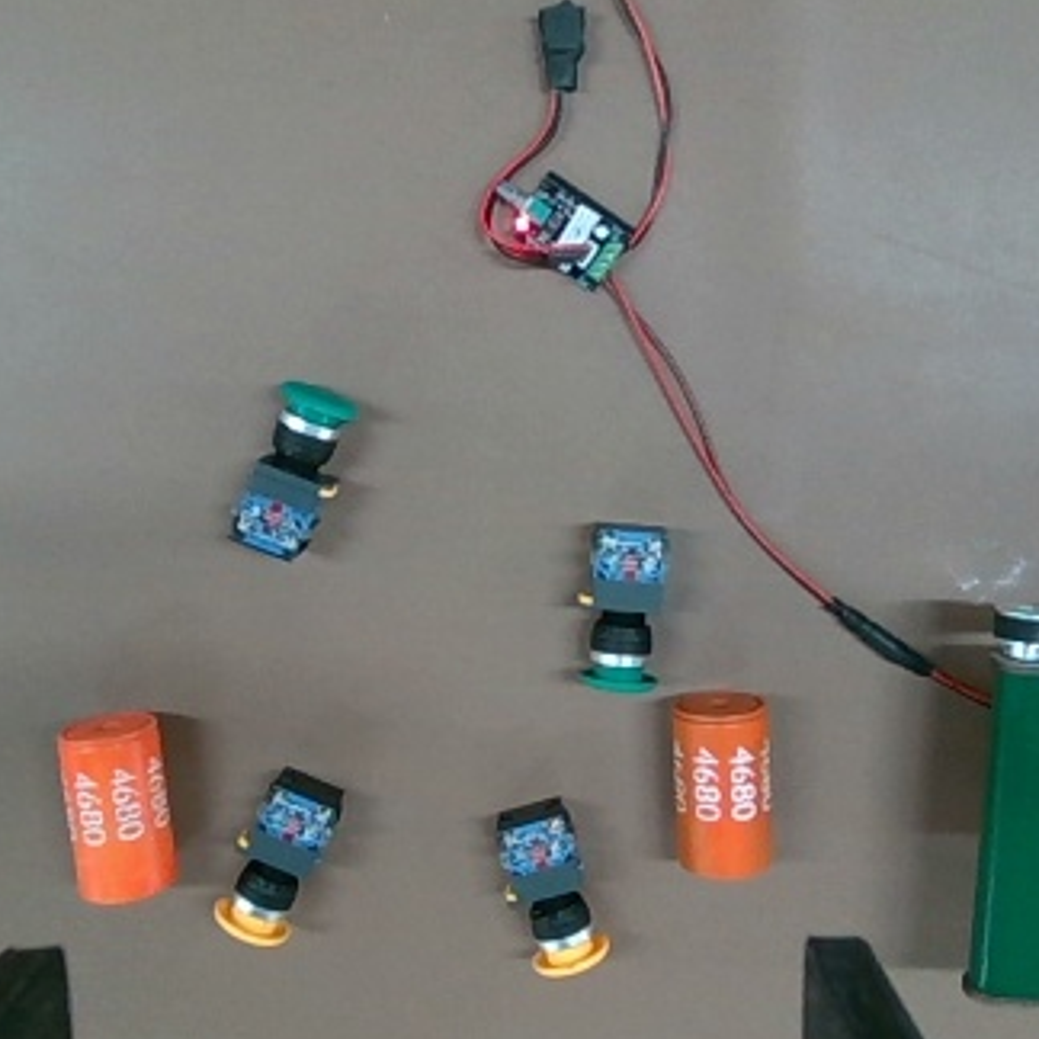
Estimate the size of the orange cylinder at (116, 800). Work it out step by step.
Actual span ≈ 8.6 cm
Edges: (106, 718), (130, 899)
Span in the image = √((130 - 106)² + (899 - 718)²) = 183 px
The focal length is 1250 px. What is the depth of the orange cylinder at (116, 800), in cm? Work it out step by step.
Depth = focal length × actual span / span in the image = 1250 × 8.6 / 183 = 58.7 cm
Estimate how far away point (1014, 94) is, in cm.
57.6
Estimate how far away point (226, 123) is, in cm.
58.0
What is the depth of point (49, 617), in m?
0.611
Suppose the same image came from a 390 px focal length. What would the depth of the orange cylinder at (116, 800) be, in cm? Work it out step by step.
Depth = focal length × actual span / span in the image = 390 × 8.6 / 183 = 18.3 cm
